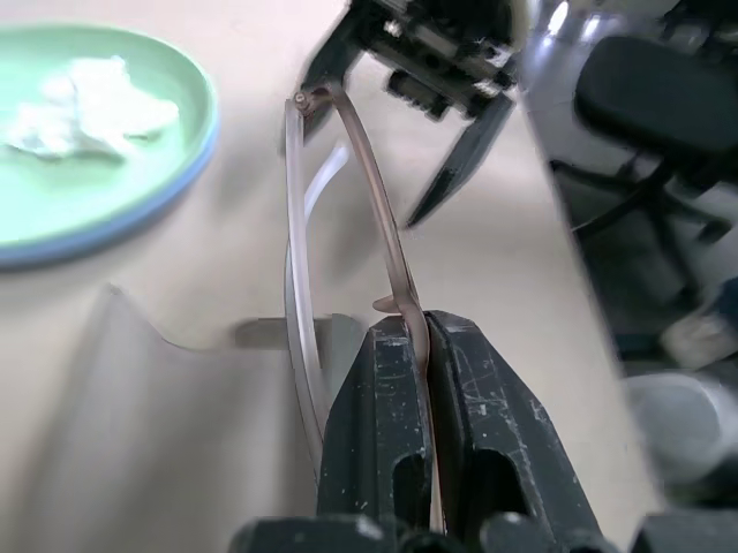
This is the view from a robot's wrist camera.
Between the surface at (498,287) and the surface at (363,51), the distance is 138mm.
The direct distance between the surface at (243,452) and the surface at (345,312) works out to 76mm.
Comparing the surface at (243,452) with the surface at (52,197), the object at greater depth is the surface at (52,197).
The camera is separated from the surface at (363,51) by 224mm.
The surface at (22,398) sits 174mm from the camera.
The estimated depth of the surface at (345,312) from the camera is 217mm.
